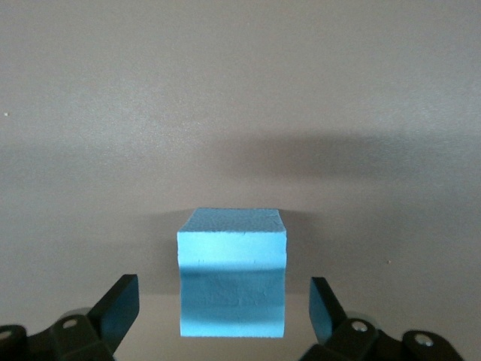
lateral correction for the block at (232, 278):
Right by 0.5 cm.
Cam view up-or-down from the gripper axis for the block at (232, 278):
Up.
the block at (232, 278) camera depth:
14.7 cm.
